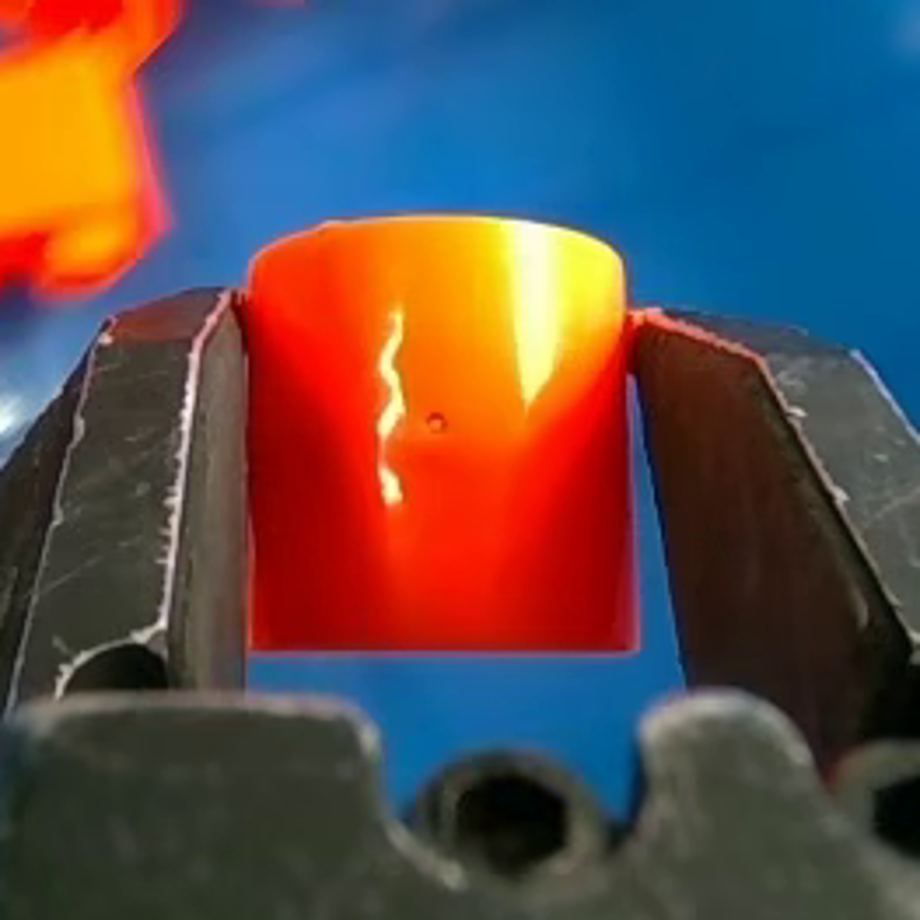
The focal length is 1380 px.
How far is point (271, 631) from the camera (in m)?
0.104
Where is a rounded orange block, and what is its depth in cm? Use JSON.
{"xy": [442, 456], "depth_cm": 10.0}
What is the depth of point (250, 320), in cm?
11.0
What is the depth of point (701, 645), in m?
0.099
